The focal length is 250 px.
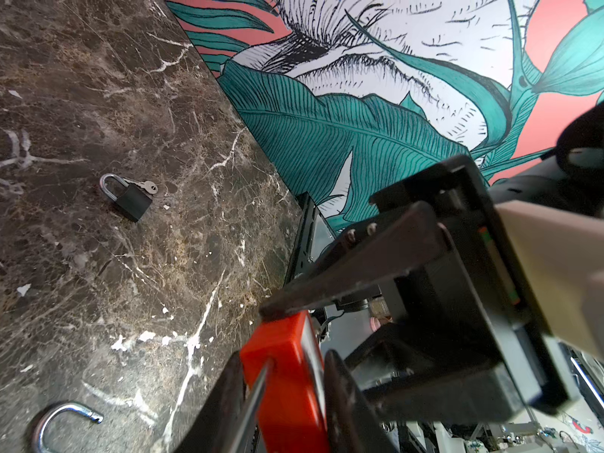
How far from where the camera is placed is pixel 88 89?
262 millimetres

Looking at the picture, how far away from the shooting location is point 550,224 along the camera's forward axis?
0.090 meters

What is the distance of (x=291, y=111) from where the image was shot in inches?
23.88

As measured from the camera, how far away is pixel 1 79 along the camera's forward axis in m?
0.197

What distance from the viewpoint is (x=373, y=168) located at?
658 mm

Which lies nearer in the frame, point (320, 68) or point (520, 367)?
point (520, 367)

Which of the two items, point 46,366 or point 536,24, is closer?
point 46,366

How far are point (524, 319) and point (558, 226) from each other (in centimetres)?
3.7

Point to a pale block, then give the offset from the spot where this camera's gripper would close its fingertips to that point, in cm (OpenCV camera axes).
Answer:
(575,251), offset (9.2, -4.1, -1.0)

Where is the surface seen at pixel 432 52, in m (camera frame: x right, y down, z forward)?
(0.254, -0.320, 0.511)

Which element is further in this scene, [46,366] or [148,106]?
[148,106]

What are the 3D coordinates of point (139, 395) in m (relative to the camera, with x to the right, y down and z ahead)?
(-0.141, 0.136, 0.213)

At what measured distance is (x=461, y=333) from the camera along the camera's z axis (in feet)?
0.374

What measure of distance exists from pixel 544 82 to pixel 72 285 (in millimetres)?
791

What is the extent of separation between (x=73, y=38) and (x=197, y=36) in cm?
34.3

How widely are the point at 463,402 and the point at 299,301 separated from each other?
0.224ft

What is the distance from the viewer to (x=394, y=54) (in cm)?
52.1

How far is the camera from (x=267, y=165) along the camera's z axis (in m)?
0.575
